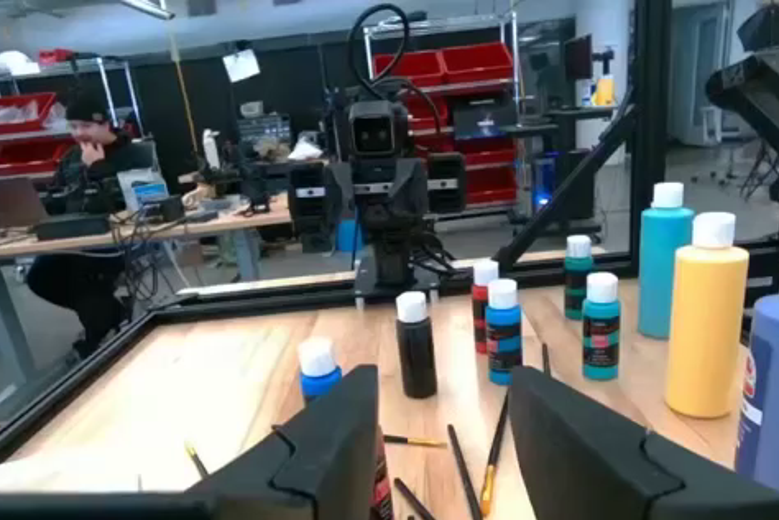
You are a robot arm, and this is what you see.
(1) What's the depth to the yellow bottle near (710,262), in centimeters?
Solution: 38.9 centimeters
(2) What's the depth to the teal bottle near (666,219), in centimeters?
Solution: 53.5 centimeters
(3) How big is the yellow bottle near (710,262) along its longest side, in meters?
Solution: 0.163 meters
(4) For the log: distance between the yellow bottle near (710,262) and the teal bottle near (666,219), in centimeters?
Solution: 16.1 centimeters
